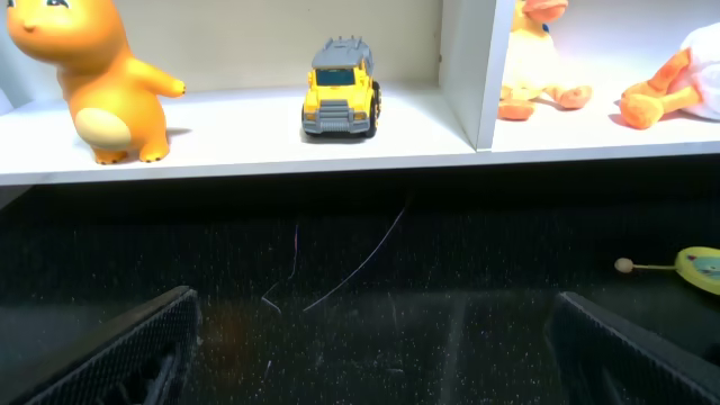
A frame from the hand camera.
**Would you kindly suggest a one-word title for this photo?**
Toys

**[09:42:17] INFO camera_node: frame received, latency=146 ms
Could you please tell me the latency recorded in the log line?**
146 ms

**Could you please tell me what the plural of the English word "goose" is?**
Geese

**Not the pixel distance, the real one: how far is the shelf at <259, 158> from pixel <315, 155>? Reply in plain English.**
Between the shelf at <259, 158> and pixel <315, 155>, the distance is 4.7 cm.

**Tell me the distance between the camera and the shelf at <259, 158>. Reply in plain English.**
Relative to the camera, the shelf at <259, 158> sits at a depth of 30.4 cm.

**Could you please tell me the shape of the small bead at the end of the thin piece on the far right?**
Round, like a ball

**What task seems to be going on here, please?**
An open, empty gripper seems to be facing toys on a shelf, perhaps to pick one up.

**Camera distance of the yellow truck at <341, 83>? Reply in plain English.**
The depth of the yellow truck at <341, 83> is 30.9 cm.

